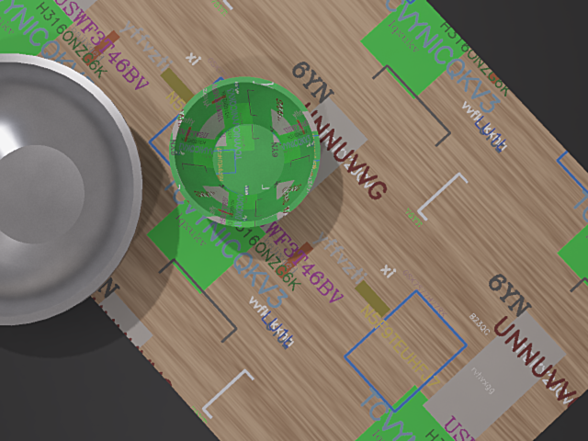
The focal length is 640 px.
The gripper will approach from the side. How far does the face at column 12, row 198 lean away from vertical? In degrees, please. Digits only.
90
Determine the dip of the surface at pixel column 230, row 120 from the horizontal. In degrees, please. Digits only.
55
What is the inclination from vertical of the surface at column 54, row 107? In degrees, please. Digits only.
58
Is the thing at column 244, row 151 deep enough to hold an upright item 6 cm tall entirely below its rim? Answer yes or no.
no
